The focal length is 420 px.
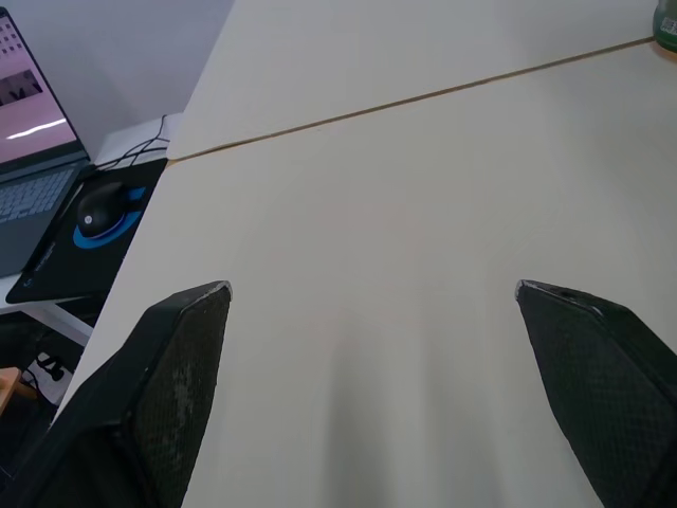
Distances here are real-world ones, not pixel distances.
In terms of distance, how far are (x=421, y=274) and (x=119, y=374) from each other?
0.140 m

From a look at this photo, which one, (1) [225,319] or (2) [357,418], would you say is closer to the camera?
(1) [225,319]

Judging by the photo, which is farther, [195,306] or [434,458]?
[434,458]

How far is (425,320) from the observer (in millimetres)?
169

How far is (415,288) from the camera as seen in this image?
0.180 m

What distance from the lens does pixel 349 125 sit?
0.910ft

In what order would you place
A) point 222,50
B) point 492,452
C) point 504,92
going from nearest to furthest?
point 492,452 < point 504,92 < point 222,50

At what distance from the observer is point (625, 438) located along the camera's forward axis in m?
0.065

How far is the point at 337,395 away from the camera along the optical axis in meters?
0.160

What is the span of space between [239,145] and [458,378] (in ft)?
0.759

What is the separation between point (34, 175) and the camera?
78.0 centimetres

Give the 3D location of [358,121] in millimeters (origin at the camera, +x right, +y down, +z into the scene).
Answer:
(12, -89, 278)

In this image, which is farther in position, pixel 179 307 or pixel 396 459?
pixel 396 459

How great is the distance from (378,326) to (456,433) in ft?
0.168

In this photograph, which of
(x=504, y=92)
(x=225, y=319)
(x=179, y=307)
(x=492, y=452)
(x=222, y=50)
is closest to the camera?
(x=179, y=307)

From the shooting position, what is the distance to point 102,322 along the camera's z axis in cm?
23.2

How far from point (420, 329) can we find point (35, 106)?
0.802 metres

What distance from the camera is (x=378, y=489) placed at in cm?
13.7

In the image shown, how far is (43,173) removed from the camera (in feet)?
2.527

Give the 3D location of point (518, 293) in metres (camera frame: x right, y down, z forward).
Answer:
(0.044, 0.009, 0.103)

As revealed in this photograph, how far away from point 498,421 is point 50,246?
2.317 feet

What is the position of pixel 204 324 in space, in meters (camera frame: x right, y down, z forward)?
(-0.027, 0.014, 0.083)

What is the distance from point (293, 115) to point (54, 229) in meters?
0.553
